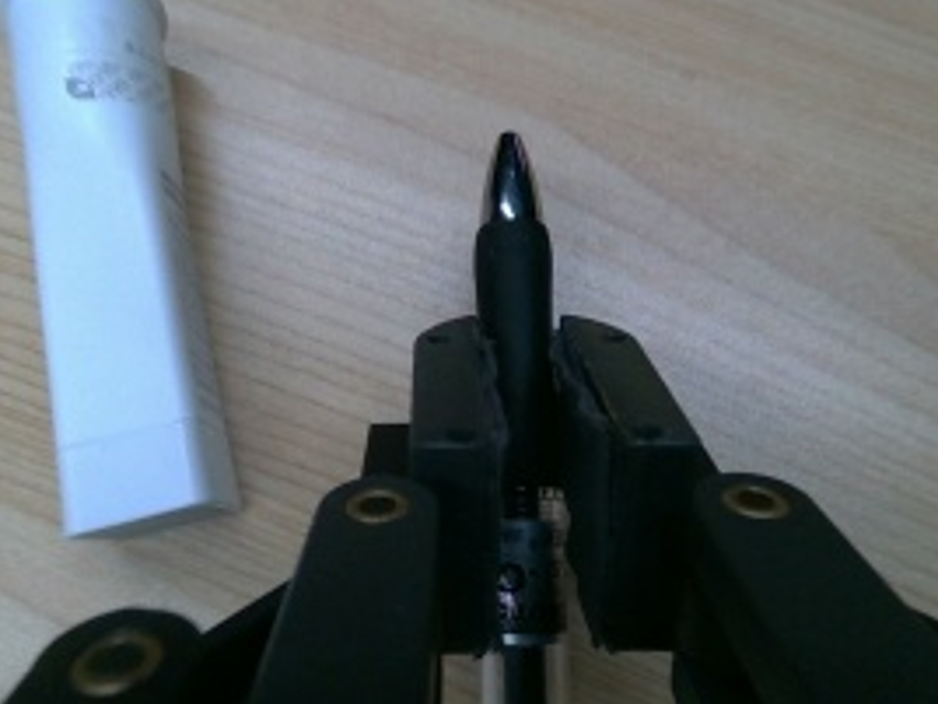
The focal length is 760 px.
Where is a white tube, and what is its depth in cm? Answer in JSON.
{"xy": [113, 257], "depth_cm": 10.8}
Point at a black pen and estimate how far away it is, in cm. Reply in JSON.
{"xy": [516, 264], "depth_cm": 9.9}
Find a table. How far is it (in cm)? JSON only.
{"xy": [848, 117], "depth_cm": 14.0}
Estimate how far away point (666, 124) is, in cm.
13.9
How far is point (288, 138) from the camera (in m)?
0.139
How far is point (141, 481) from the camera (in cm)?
9.9
